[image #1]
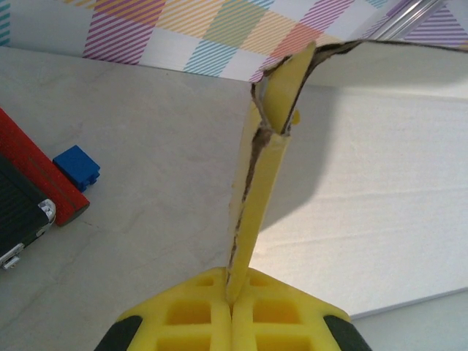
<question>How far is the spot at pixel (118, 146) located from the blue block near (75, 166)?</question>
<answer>About 3.4 in, straight-line.</answer>
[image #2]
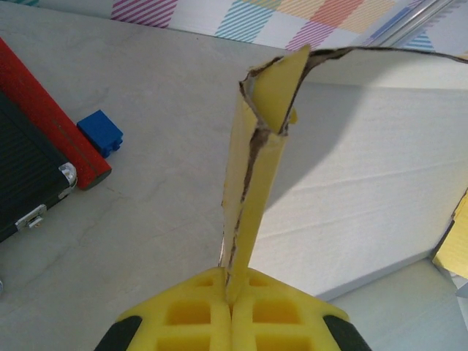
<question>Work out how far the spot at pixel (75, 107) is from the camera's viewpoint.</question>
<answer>It's 13.6 in away.</answer>
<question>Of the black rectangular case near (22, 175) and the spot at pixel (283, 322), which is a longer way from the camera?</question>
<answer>Farther: the black rectangular case near (22, 175)</answer>
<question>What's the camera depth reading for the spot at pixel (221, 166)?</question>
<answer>It's 16.7 in away.</answer>
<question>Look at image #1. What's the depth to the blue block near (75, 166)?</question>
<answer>12.5 in.</answer>
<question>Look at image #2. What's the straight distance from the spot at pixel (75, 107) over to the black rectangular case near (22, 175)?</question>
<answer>Best guess: 5.4 in.</answer>
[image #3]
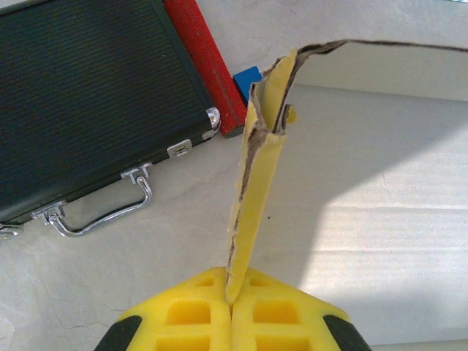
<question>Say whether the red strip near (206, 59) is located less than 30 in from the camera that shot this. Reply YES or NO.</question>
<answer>YES</answer>
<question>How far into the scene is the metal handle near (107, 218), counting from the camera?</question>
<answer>Estimated at 12.3 in.</answer>
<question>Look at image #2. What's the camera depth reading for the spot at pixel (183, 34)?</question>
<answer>I'd say 18.8 in.</answer>
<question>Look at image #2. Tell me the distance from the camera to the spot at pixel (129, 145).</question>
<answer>14.3 in or so.</answer>
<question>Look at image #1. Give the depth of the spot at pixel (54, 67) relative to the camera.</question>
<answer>Approximately 15.5 in.</answer>
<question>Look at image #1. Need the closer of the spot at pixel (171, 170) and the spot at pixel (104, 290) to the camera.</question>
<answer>The spot at pixel (104, 290) is closer.</answer>
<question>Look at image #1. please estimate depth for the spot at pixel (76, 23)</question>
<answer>15.0 in, roughly.</answer>
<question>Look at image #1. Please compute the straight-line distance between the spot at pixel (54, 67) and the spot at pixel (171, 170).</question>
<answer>Best guess: 8.3 in.</answer>
